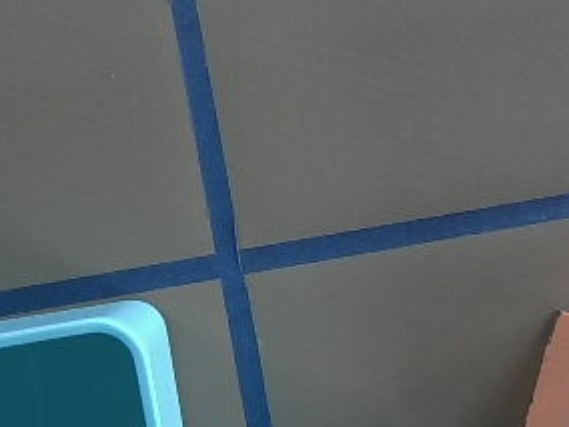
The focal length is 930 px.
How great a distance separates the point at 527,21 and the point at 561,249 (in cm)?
9.1

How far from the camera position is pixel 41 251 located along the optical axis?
364mm

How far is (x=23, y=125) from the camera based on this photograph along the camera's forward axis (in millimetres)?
361

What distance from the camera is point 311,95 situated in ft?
1.187

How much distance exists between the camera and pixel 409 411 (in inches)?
14.53

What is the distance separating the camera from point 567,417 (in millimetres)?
324

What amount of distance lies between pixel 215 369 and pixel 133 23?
13.7 cm

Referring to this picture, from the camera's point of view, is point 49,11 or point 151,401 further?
point 49,11

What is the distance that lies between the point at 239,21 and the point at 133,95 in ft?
0.162

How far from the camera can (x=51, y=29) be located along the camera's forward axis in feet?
1.179

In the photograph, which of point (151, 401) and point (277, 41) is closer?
point (151, 401)

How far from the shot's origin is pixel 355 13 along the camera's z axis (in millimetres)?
360

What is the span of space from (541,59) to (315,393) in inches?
6.27

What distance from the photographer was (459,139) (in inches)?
14.30

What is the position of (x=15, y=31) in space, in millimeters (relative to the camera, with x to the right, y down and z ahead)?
(-101, -69, 359)

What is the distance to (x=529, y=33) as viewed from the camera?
0.361 m

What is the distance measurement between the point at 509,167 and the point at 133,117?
148 millimetres

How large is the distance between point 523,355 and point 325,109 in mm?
126

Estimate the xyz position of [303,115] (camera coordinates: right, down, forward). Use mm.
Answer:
(7, -38, 362)

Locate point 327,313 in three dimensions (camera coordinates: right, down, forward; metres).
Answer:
(0.017, 0.040, 0.366)

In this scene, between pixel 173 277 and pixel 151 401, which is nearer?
pixel 151 401
